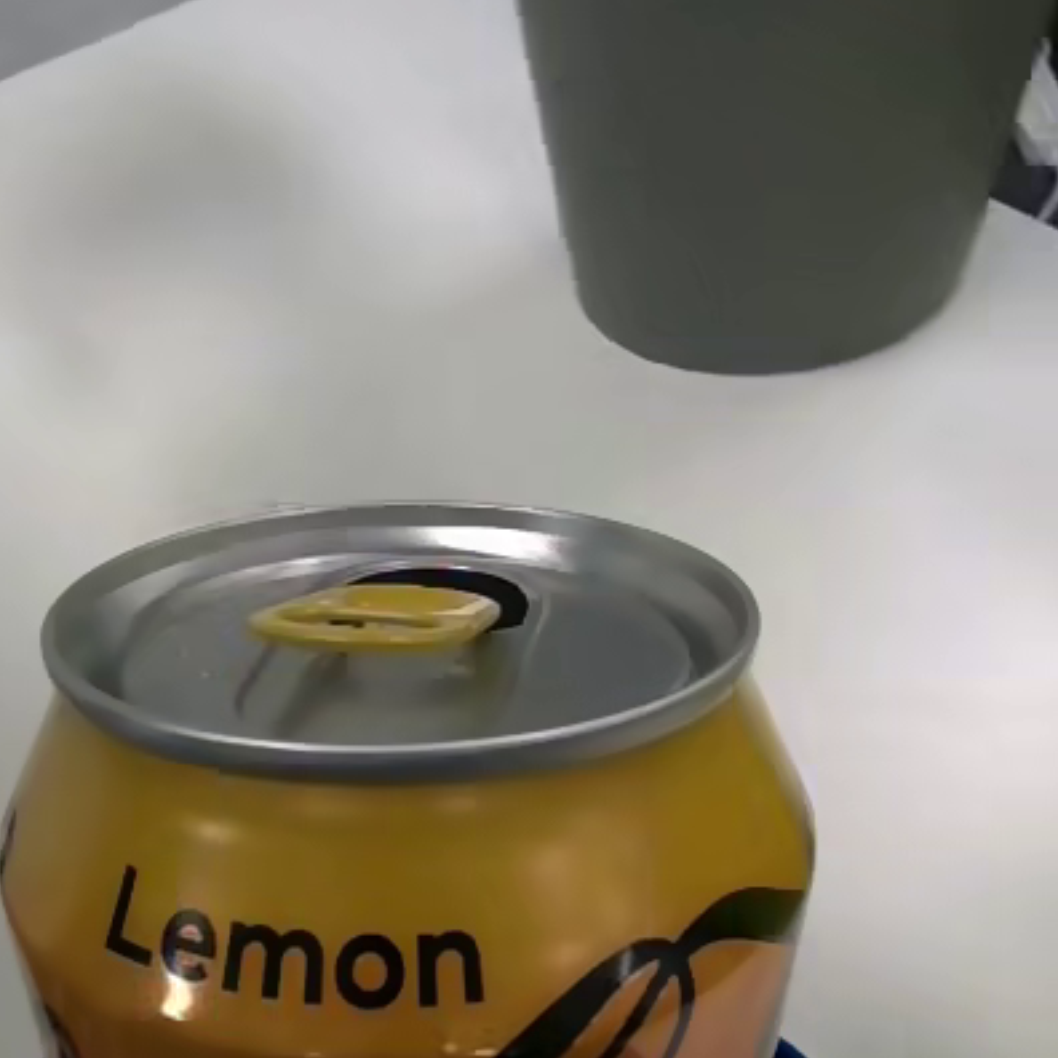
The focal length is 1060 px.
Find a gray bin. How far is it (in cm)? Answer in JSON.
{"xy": [746, 94], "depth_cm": 31.6}
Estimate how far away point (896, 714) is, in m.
0.30
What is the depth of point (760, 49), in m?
0.30
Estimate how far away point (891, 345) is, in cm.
39.4
